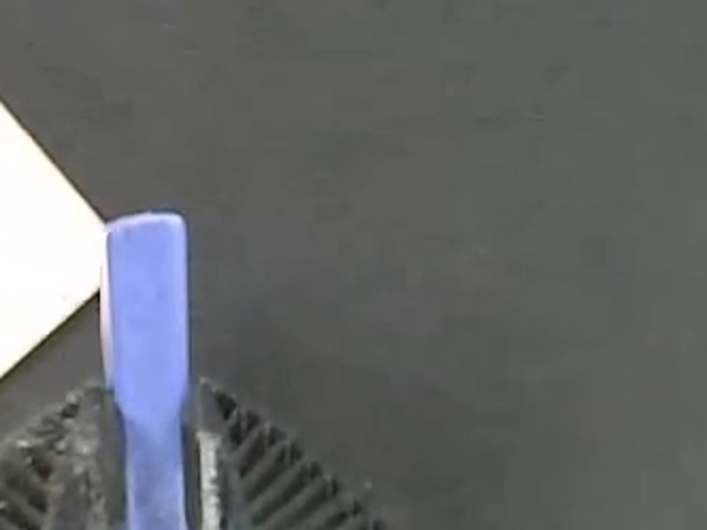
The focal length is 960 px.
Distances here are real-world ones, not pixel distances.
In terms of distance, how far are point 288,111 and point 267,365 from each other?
58 millimetres

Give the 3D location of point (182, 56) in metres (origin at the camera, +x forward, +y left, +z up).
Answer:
(0.209, 0.037, 0.046)

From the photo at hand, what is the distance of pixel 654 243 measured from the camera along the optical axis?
26.9 centimetres

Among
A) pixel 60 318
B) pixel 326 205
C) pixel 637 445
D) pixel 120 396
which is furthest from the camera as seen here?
pixel 637 445

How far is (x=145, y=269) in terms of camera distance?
0.118 m

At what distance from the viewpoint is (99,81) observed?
7.86 inches

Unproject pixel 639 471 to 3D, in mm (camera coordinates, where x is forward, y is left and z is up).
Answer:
(269, -75, -55)

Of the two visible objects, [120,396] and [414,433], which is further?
[414,433]

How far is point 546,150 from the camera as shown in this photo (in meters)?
0.253

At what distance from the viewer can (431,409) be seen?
239mm

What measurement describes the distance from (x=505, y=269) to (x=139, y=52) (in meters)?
0.105

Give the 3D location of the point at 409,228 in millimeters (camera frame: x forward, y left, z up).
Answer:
(235, -13, 9)

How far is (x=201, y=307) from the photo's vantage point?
21.1cm

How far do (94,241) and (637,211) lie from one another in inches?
5.73

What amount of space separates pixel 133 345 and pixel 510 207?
14.5cm

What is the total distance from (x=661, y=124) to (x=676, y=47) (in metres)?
0.021

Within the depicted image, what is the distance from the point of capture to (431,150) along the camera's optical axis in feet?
0.779

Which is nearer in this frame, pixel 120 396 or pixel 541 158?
pixel 120 396

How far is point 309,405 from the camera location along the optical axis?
22.4cm

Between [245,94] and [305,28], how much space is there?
21 millimetres

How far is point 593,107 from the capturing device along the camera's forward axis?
25.9 centimetres

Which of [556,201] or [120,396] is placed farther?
[556,201]

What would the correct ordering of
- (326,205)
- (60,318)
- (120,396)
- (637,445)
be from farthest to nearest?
1. (637,445)
2. (326,205)
3. (60,318)
4. (120,396)
